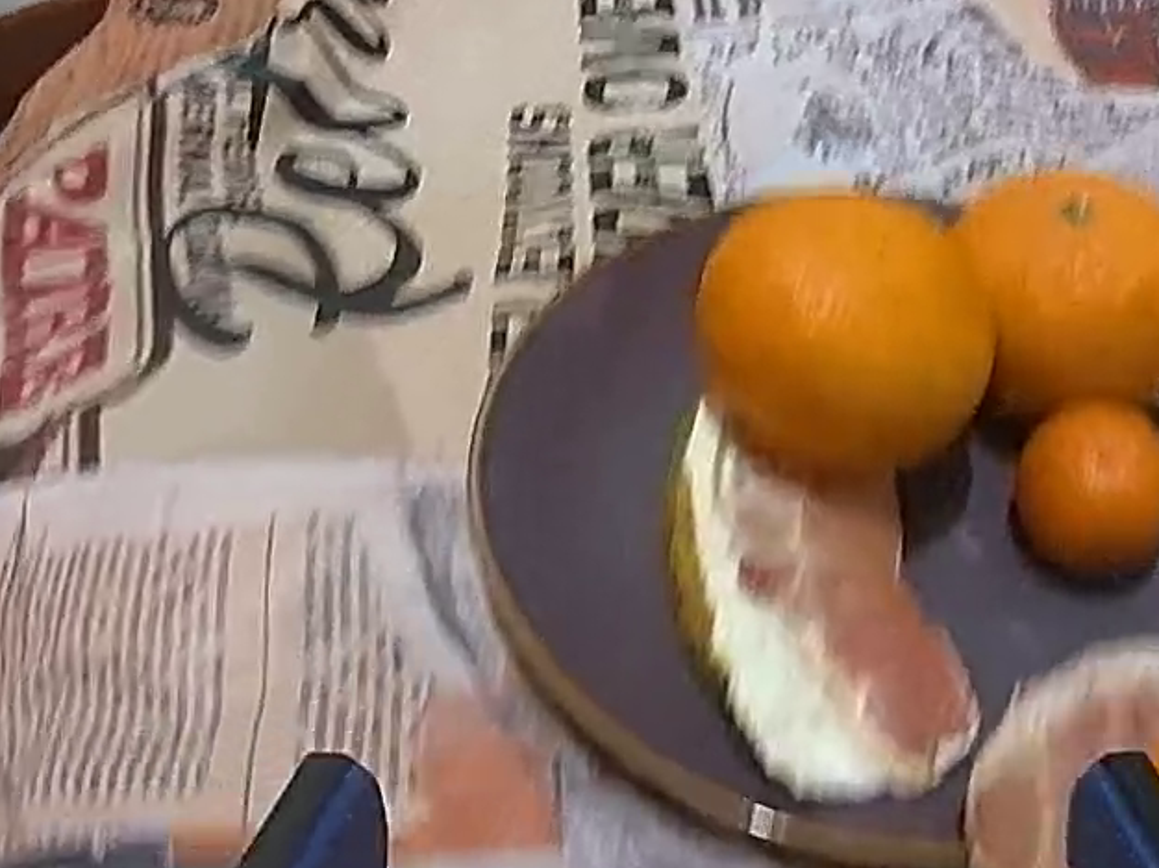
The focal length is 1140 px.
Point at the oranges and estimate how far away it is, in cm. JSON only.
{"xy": [847, 358], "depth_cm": 21.7}
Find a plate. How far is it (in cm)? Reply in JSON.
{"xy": [584, 469], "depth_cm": 25.0}
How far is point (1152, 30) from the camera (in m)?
0.449
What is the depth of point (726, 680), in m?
0.208
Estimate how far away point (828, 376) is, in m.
0.217
